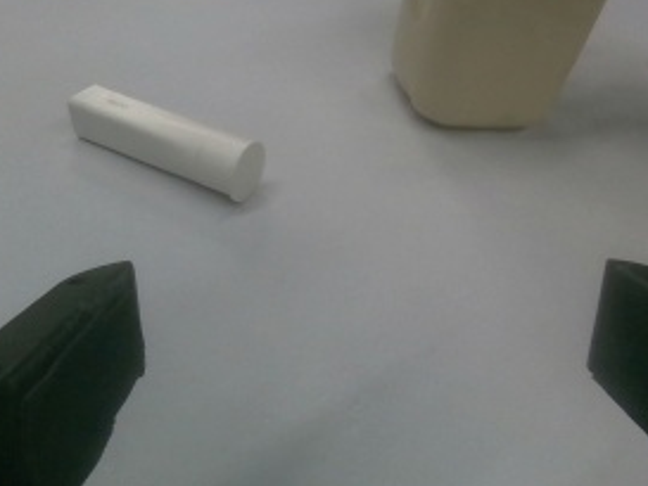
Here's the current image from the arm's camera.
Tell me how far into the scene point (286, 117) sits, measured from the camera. About 0.269 m.
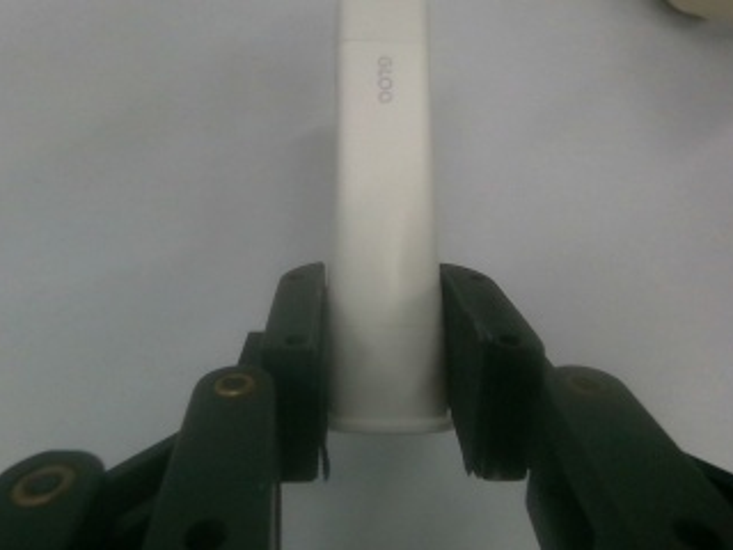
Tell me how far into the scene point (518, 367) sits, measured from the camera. About 0.066 m.
